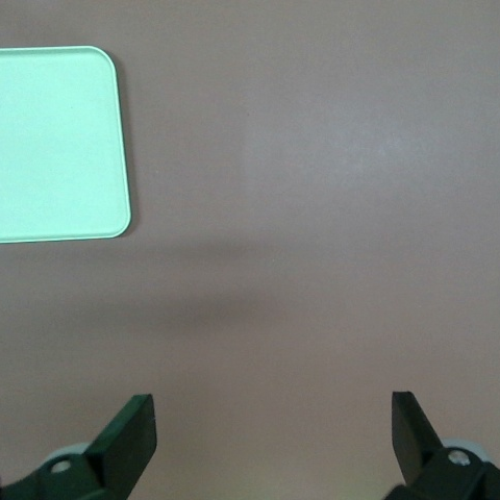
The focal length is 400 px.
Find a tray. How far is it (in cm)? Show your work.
Location: (46, 169)
Endpoints: (42, 48), (47, 240)
Apparent size = sqrt((47 - 42)^2 + (240 - 48)^2) = 192 px
Physical size ≈ 26.9 cm
Depth = focal length * physical size / apparent size = 400 * 26.9 / 192 = 56.0 cm
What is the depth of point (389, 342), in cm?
63.7
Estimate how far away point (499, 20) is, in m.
0.57
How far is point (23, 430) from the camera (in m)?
0.65
